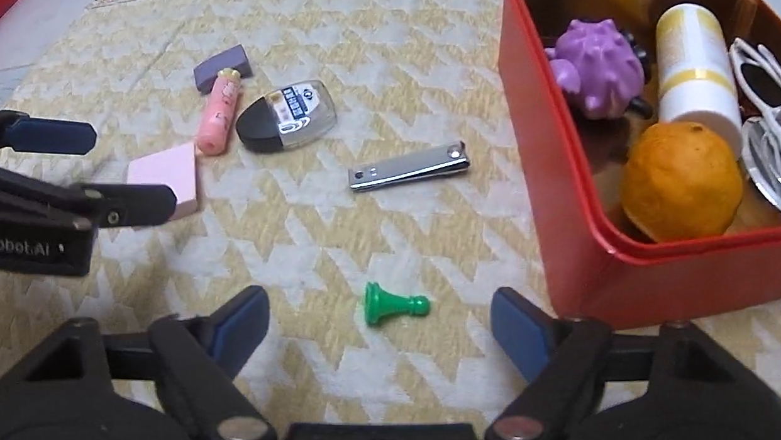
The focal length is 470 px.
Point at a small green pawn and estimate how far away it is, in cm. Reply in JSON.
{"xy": [393, 305], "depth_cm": 17.8}
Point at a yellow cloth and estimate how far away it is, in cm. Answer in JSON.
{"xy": [330, 21], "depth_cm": 31.9}
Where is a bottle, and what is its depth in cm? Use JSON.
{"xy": [695, 58], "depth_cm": 19.2}
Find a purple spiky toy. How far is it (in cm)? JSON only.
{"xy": [597, 65], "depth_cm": 19.7}
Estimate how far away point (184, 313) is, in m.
0.190
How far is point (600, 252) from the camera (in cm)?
13.2
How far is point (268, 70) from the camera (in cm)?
29.1
